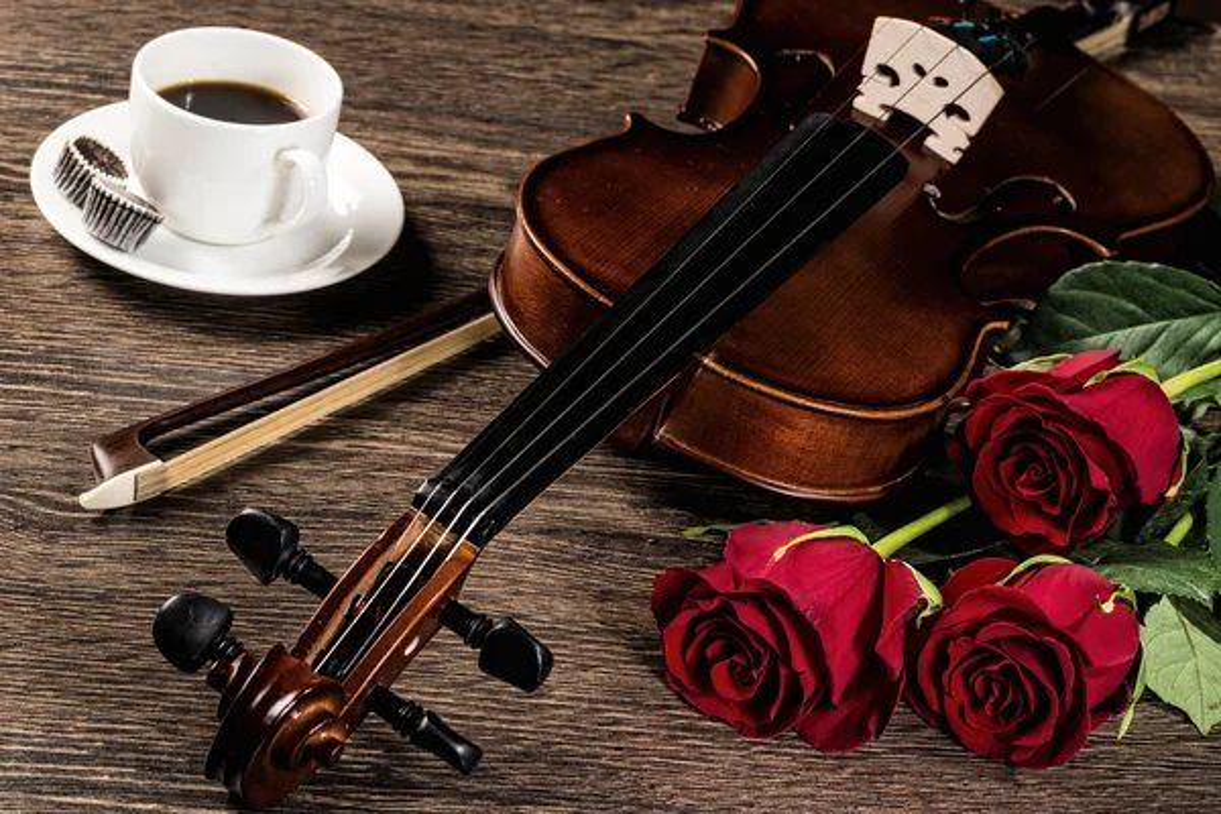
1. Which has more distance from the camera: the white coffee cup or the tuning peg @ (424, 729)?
white coffee cup
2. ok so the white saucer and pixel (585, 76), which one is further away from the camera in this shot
pixel (585, 76)
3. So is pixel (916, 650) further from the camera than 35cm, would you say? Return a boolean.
True
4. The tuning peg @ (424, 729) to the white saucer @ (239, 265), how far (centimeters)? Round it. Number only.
26
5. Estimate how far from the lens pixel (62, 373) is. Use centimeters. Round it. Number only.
87
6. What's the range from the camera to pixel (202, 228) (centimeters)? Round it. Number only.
93
